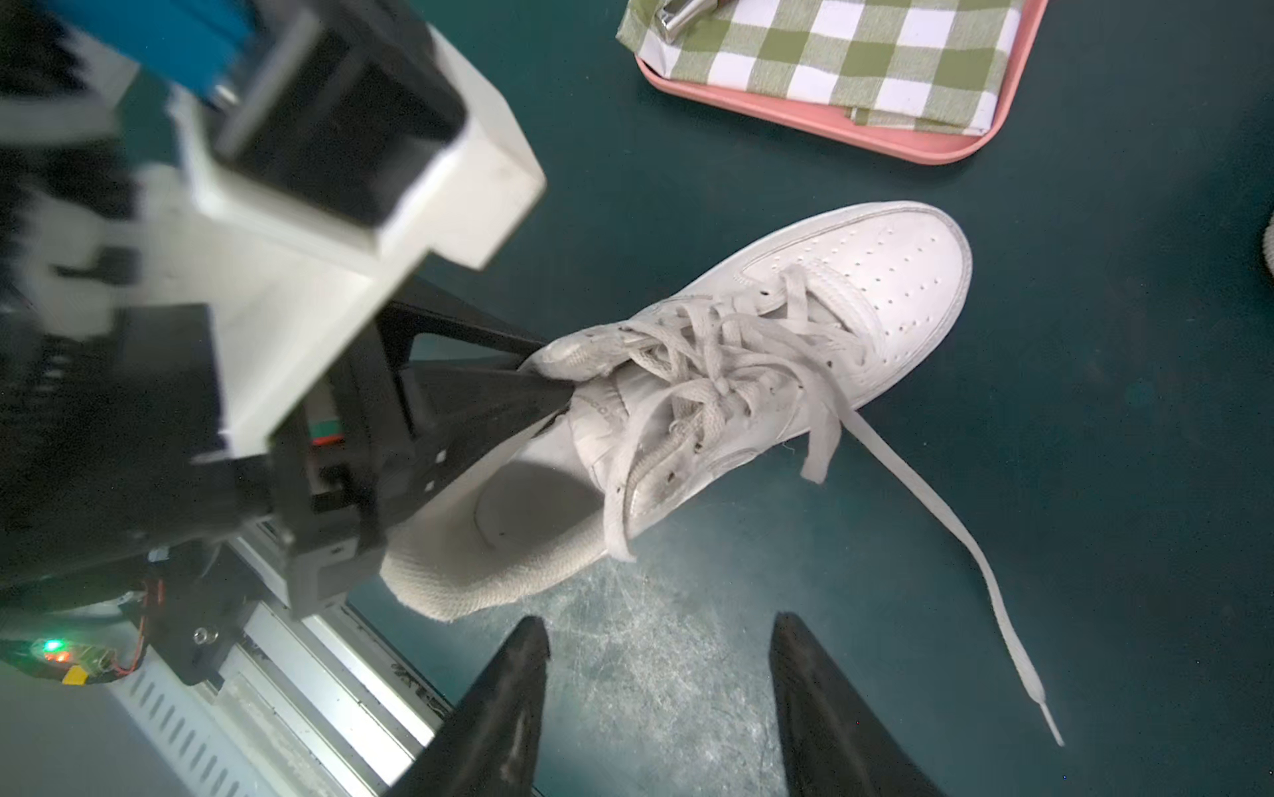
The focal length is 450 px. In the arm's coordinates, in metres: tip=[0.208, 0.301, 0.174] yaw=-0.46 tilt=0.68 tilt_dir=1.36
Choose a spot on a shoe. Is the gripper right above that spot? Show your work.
Shoe: at (750, 363)
Where the gripper would land: (700, 547)
Error right in the image ≈ 0.027 m
Error up in the image ≈ 0.077 m
Image right, in the arm's axes = (cos(yaw), sin(yaw)) = (cos(-0.46), sin(-0.46)) = (0.896, -0.444)
Image up, in the arm's axes = (-sin(yaw), cos(yaw)) = (0.444, 0.896)
Move = error right × image right + error up × image up = 0.027 × (0.896, -0.444) + 0.077 × (0.444, 0.896) = (0.058, 0.057) m
Target = tip + move = (0.208, 0.301) + (0.058, 0.057) = (0.266, 0.358) m
Length of the move = √(0.058² + 0.057²) = 0.081 m
Lined up (within 0.02 m)? 0.081 ≥ 0.02, so no
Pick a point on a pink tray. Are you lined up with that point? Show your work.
Pink tray: at (922, 147)
Where the gripper would land: (700, 547)
Error right in the image ≈ 0.127 m
Error up in the image ≈ 0.203 m
Image right, in the arm's axes = (cos(yaw), sin(yaw)) = (cos(-0.46), sin(-0.46)) = (0.896, -0.444)
Image up, in the arm's axes = (-sin(yaw), cos(yaw)) = (0.444, 0.896)
Move = error right × image right + error up × image up = 0.127 × (0.896, -0.444) + 0.203 × (0.444, 0.896) = (0.204, 0.126) m
Target = tip + move = (0.208, 0.301) + (0.204, 0.126) = (0.412, 0.427) m
Length of the move = √(0.204² + 0.126²) = 0.240 m
Lined up (within 0.02 m)? 0.240 ≥ 0.02, so no
